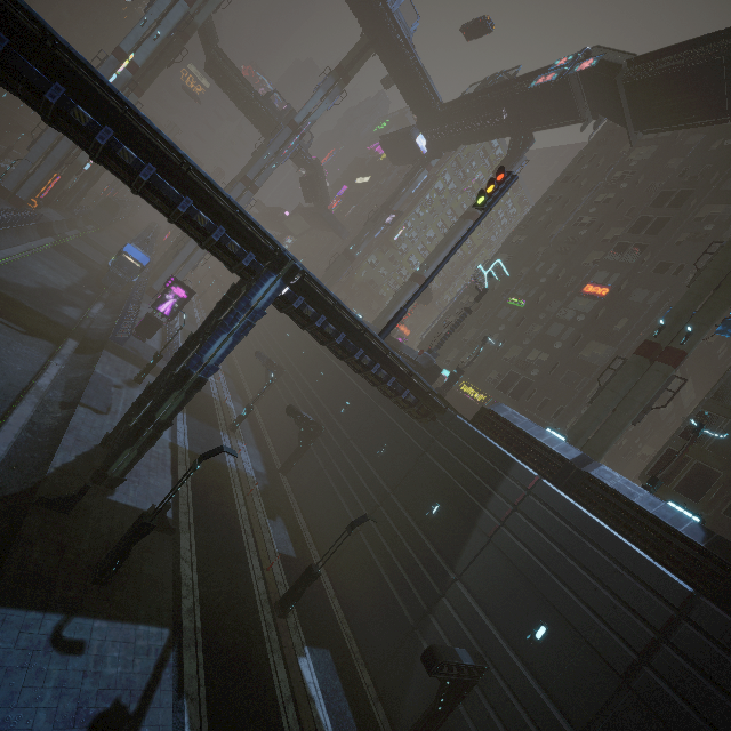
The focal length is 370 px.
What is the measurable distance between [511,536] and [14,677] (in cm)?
1629

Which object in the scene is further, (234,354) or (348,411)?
(234,354)

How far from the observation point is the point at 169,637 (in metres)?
11.7

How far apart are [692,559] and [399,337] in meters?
44.5

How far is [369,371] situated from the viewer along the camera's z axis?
731 inches

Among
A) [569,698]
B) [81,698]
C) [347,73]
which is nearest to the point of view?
[81,698]

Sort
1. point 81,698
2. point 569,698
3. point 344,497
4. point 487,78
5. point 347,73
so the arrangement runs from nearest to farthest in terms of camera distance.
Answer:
point 81,698 < point 569,698 < point 344,497 < point 487,78 < point 347,73

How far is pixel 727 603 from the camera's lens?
37.4 ft

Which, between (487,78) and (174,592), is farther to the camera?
(487,78)

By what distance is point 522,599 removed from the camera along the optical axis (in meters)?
14.6

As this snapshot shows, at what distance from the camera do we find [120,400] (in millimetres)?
21203

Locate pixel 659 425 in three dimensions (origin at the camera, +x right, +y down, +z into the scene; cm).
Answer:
(2977, 607, 3700)

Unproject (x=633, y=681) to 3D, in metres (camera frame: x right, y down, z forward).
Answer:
(8.37, 9.87, 11.42)

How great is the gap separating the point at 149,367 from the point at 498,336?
2968cm

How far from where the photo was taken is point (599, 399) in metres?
20.9

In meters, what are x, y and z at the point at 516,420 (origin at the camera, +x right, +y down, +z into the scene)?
(8.10, 2.96, 19.56)

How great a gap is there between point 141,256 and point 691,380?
5804 cm

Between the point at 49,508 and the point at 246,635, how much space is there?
8.30 m

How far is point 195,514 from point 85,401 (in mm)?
8315

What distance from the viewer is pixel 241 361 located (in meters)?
49.0

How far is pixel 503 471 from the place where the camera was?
58.9ft

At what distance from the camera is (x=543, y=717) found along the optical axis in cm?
1227

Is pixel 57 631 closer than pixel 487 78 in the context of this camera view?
Yes
